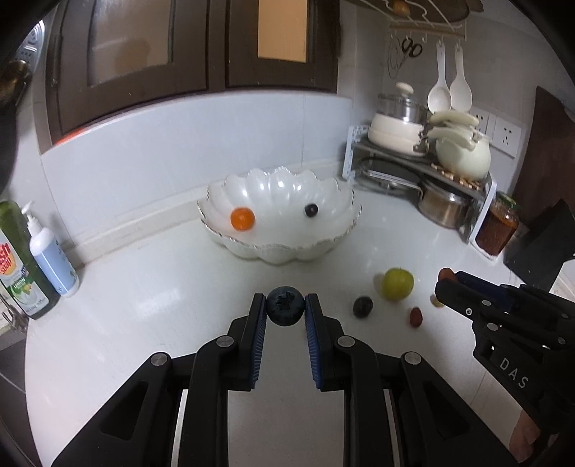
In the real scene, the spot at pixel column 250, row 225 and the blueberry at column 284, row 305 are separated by 30.2 cm, point to point.
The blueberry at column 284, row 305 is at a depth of 11.4 cm.
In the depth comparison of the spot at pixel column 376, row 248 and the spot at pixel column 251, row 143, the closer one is the spot at pixel column 376, row 248.
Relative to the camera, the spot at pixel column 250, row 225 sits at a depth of 40.2 cm.
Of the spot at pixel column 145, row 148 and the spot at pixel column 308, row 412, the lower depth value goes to the spot at pixel column 308, row 412.
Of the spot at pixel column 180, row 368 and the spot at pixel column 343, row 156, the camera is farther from the spot at pixel column 343, row 156.
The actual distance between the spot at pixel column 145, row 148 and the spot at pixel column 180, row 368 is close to 40.6 cm.
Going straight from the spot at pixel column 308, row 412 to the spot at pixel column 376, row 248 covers 30.5 cm.
